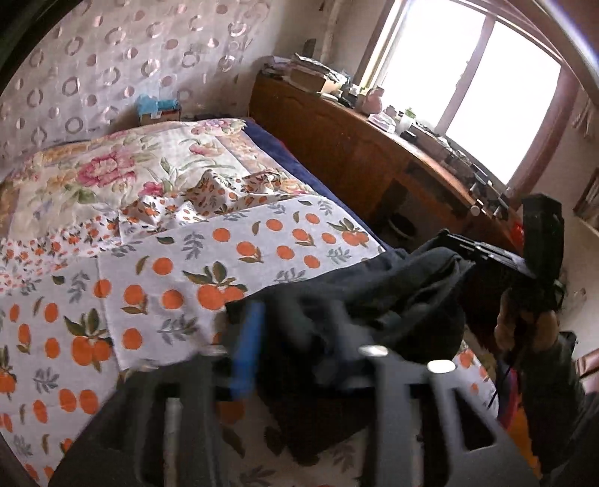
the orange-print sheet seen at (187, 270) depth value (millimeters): 213
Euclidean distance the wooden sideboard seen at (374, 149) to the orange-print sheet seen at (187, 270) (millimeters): 1323
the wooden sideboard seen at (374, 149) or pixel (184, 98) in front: wooden sideboard seen at (374, 149)
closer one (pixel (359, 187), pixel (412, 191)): pixel (412, 191)
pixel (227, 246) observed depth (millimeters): 247
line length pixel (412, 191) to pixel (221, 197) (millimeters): 1032
